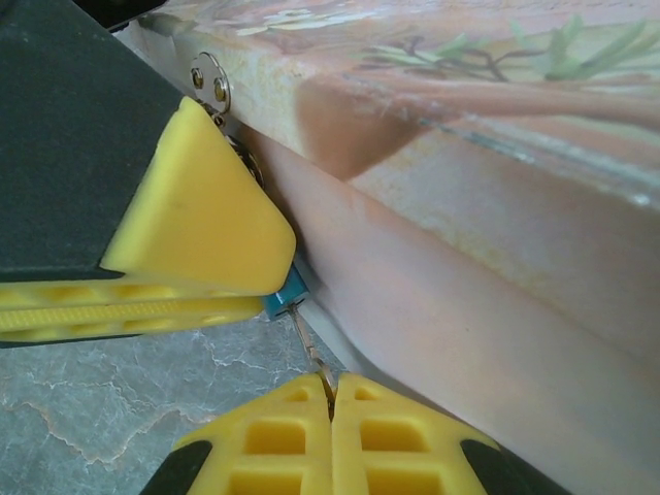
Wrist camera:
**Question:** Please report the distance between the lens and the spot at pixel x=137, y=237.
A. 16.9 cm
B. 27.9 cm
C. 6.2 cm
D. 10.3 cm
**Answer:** C.

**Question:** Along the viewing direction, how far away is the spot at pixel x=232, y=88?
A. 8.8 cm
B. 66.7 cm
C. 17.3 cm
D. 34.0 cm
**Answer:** A.

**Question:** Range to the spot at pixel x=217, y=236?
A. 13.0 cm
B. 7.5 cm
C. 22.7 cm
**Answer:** B.

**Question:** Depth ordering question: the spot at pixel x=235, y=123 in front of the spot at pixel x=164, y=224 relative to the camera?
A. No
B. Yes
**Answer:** A.

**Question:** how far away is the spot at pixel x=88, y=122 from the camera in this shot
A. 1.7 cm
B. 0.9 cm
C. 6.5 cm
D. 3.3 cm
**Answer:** C.

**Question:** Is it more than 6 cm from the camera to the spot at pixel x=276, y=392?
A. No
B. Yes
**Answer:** B.

